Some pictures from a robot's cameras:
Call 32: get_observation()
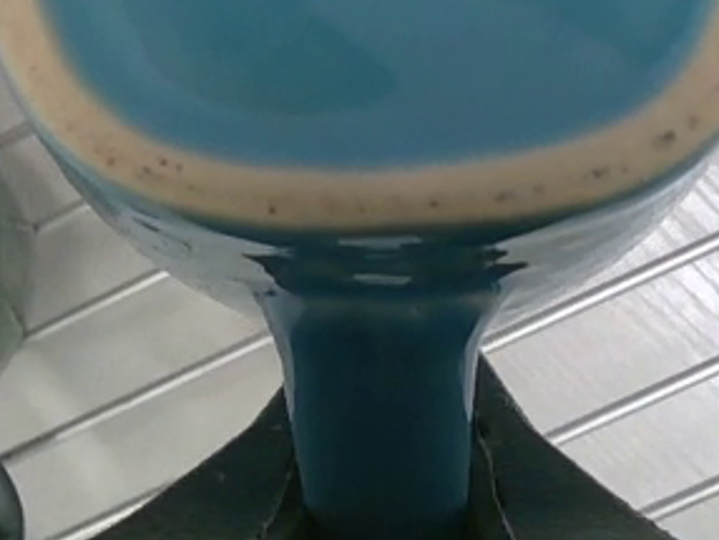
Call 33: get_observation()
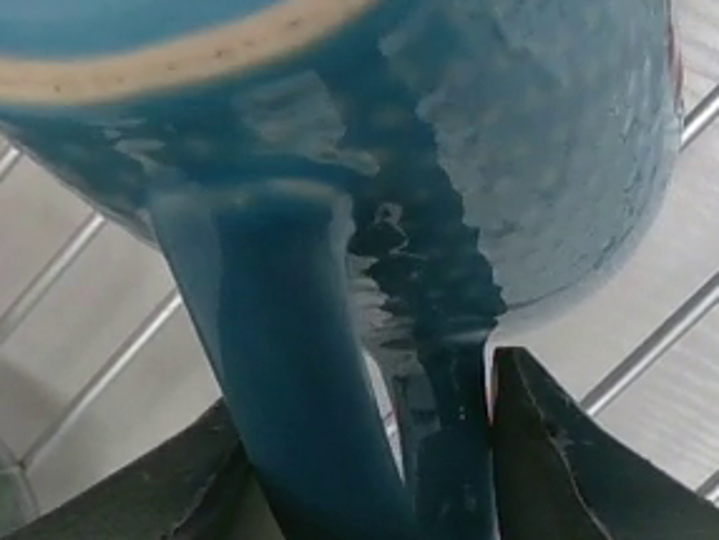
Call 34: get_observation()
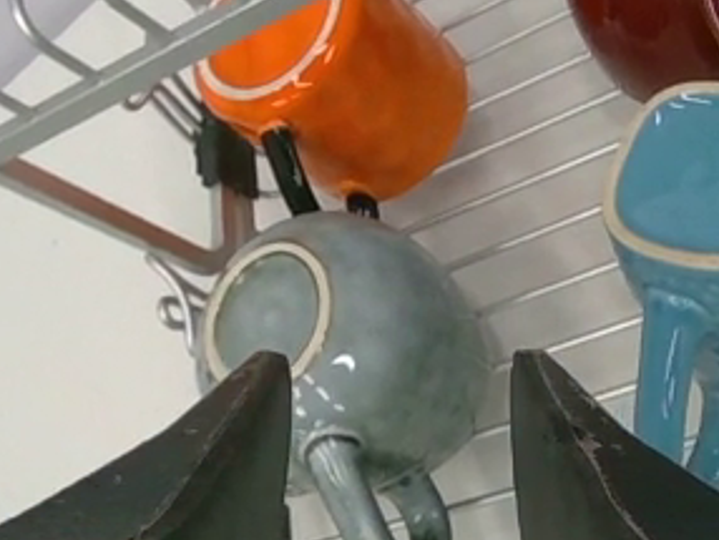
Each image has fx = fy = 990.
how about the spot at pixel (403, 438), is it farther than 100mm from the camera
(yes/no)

yes

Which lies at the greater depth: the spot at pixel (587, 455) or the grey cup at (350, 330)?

grey cup at (350, 330)

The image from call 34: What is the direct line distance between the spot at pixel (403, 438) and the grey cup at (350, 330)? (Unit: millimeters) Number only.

40

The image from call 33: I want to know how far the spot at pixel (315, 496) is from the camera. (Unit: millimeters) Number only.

100

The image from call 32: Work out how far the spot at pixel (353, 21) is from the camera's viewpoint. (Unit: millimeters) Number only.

60

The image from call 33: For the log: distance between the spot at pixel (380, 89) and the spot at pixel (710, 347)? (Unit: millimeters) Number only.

153

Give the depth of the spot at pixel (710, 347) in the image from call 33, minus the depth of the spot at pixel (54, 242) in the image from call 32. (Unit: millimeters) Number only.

-79

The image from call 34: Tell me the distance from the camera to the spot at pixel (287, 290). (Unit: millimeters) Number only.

325

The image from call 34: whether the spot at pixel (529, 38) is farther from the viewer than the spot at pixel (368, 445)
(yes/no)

yes

